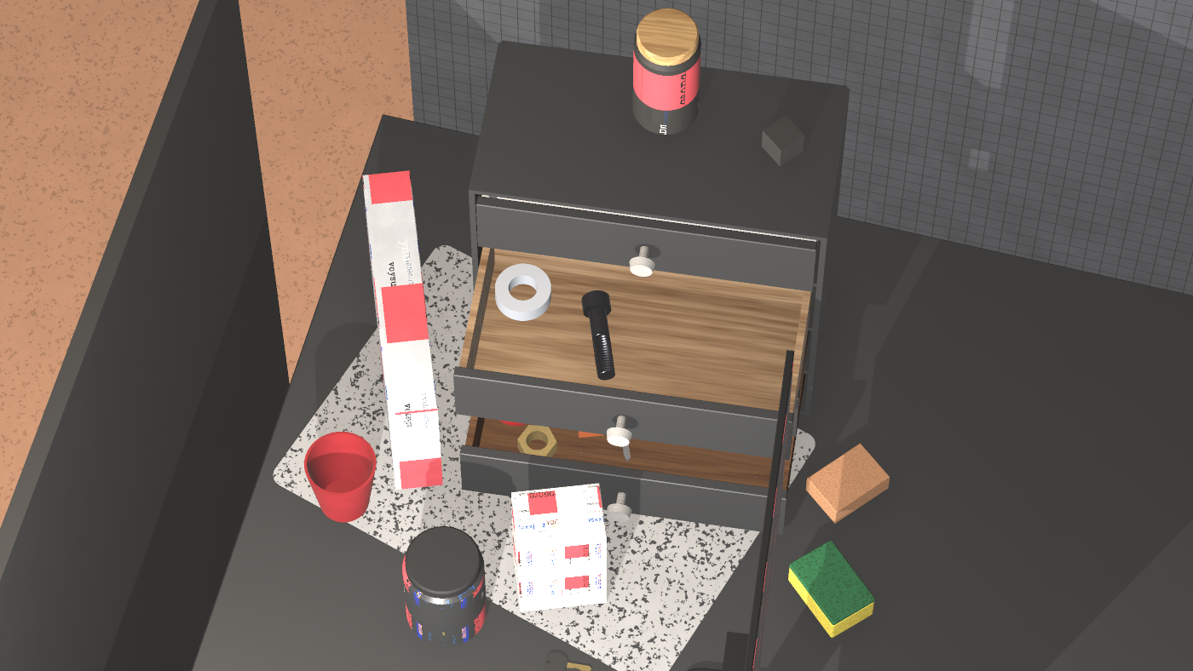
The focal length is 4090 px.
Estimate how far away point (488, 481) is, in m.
4.56
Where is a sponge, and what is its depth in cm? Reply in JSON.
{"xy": [831, 588], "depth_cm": 449.3}
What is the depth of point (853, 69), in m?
4.76
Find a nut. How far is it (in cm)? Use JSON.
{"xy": [537, 434], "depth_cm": 460.6}
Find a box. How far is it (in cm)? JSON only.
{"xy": [847, 483], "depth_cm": 456.9}
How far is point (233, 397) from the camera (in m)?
5.20
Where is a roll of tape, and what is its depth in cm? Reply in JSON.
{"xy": [522, 278], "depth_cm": 448.2}
